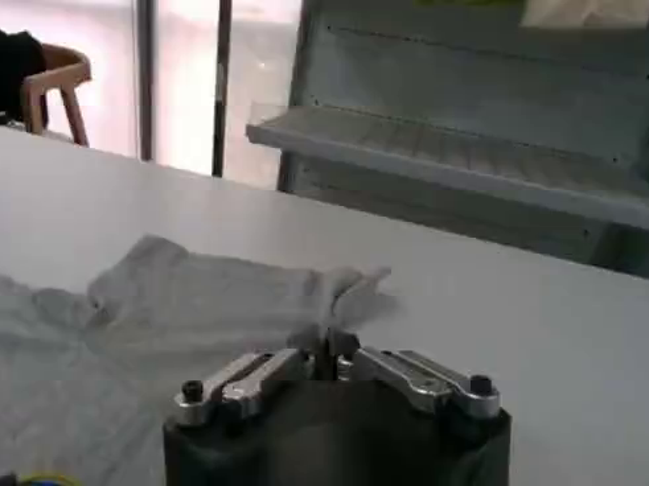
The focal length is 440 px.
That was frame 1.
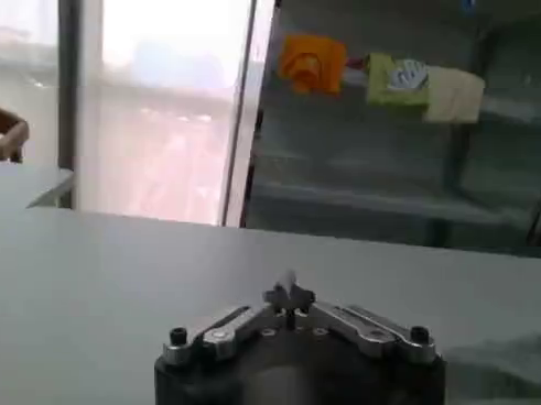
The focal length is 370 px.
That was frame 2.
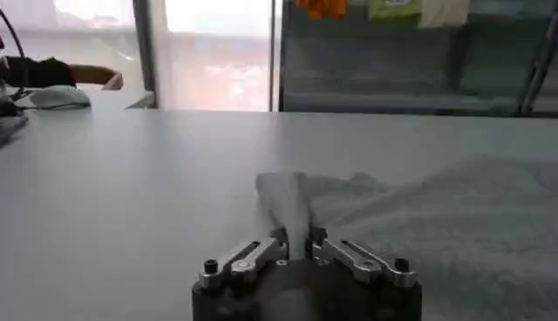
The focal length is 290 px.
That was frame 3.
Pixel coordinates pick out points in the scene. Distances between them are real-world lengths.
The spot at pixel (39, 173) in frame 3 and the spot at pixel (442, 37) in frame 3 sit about 167.8 cm from each other.
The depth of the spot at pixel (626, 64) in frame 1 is 104.9 cm.
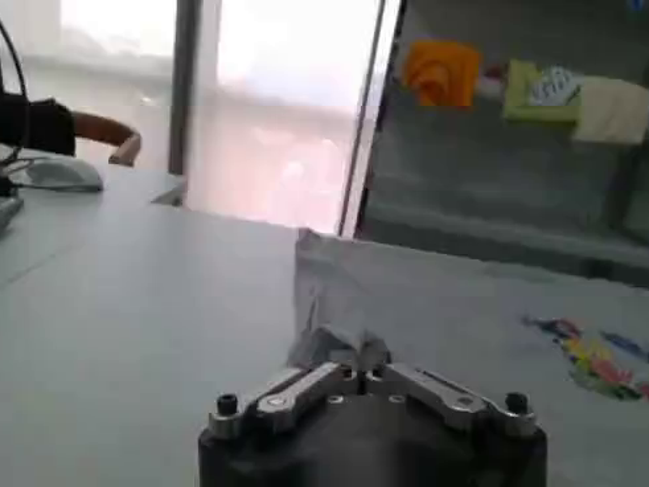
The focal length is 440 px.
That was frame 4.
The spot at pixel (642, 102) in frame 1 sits 106.2 cm from the camera.
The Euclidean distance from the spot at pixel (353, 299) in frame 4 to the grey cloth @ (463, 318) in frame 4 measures 11.8 cm.
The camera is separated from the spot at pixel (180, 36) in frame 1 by 153.3 cm.
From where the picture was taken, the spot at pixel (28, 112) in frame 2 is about 147.6 cm away.
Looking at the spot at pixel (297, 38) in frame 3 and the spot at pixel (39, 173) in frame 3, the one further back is the spot at pixel (297, 38) in frame 3.
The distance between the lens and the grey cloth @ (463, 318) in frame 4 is 45.7 cm.
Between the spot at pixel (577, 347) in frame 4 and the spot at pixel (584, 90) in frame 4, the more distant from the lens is the spot at pixel (584, 90) in frame 4.
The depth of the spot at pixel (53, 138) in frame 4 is 148.4 cm.
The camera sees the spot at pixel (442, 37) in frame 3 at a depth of 142.9 cm.
